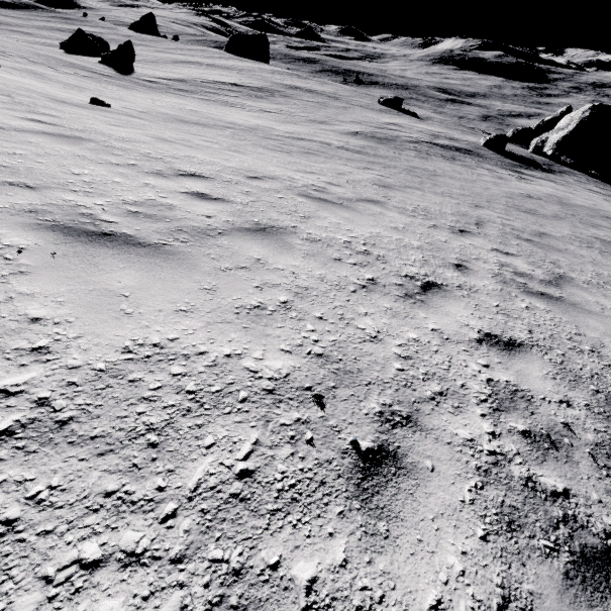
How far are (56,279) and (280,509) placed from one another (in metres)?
2.05

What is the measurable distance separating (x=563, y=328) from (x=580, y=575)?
3410 millimetres

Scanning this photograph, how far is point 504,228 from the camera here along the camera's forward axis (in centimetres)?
869

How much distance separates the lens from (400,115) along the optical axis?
3374cm

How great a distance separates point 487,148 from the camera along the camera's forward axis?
90.0 ft

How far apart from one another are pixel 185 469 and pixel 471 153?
28.0m

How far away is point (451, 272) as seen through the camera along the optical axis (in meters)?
4.73

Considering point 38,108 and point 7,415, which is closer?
point 7,415

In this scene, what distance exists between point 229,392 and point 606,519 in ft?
7.47

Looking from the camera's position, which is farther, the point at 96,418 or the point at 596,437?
the point at 596,437

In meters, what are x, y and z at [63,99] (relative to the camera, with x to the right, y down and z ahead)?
(-7.15, -6.09, 9.52)

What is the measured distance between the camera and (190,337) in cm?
210

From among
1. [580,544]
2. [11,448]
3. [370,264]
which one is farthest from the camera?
[370,264]

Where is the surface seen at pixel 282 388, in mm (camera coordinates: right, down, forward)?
(-139, 499, 1970)

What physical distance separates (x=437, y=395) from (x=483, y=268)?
3.79 m

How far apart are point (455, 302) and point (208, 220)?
10.3 feet

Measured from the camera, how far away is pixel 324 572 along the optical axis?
4.07ft

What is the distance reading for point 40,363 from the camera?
1628 mm

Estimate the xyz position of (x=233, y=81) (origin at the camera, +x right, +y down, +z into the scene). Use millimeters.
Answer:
(-7373, -23149, 32932)

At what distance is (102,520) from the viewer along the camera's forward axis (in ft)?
3.85

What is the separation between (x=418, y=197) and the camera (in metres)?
9.36

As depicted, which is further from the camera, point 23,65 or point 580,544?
point 23,65

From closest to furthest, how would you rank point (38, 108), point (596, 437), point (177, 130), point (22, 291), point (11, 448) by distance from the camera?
point (11, 448) < point (22, 291) < point (596, 437) < point (38, 108) < point (177, 130)
